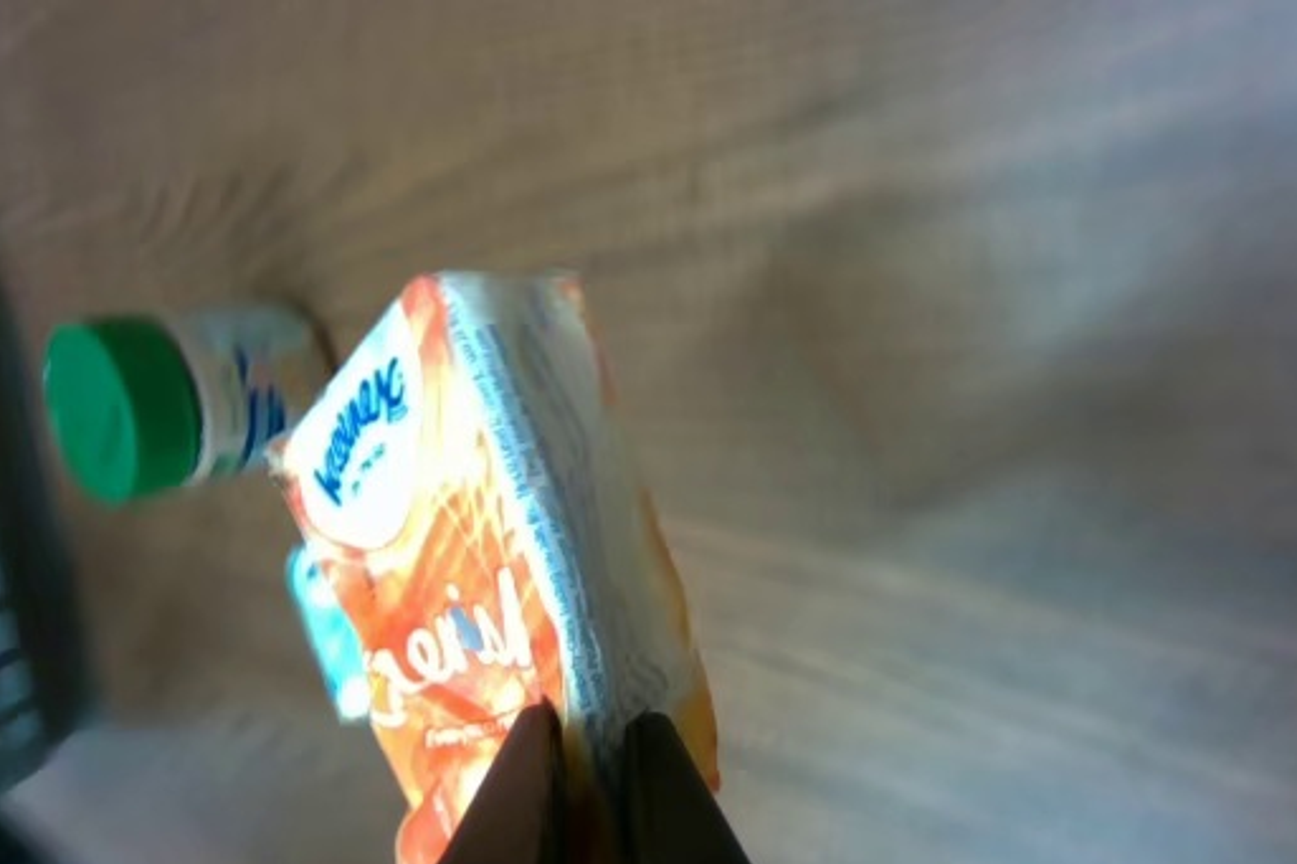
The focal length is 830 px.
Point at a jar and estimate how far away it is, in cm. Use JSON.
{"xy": [178, 391], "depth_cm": 28.3}
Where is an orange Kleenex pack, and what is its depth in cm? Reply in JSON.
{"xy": [469, 508], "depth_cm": 9.1}
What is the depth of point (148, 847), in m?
0.596
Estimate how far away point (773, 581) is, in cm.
24.4
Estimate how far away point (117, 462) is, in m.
0.287
